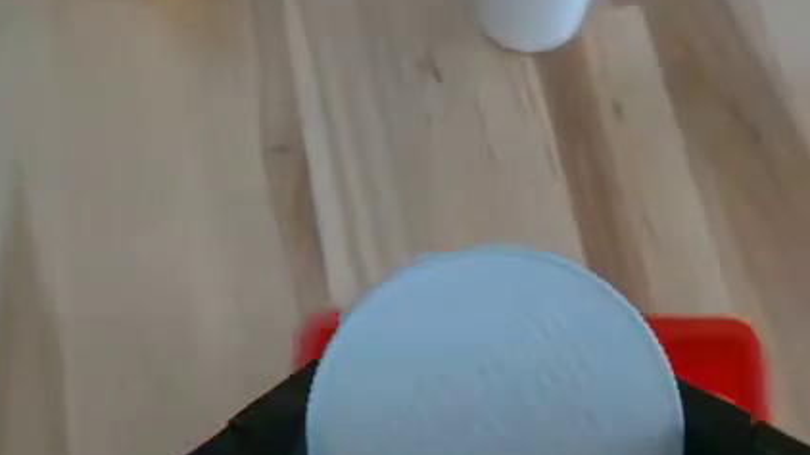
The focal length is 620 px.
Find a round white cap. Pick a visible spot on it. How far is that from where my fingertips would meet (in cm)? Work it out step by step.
Where the fingertips would meet: at (485, 365), depth ≈ 10.9 cm
Round white cap: at (496, 411), depth ≈ 7.2 cm
Forward = object depth - fingertip depth = 7.2 - 10.9 = -3.7 cm
Right of the fingertips ≈ -0.2 cm
Down from the fingertips ≈ -0.1 cm
Straight-line distance = √(forward² + right² + down²) = √((-3.7)² + (-0.2)² + (-0.1)²) = 3.7 cm
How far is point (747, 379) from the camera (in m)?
0.139
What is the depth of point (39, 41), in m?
0.235
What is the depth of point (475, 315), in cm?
7.4
